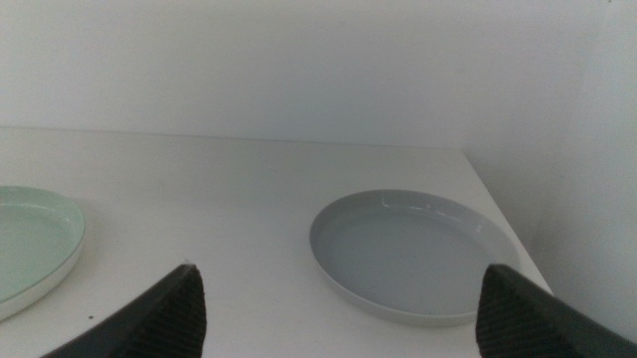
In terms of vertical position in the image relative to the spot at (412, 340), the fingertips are further up.
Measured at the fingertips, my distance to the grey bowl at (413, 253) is 30.9 centimeters.
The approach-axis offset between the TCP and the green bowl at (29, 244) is 24.4 centimeters.
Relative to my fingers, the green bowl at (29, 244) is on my left.
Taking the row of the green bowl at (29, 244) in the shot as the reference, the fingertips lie below it.
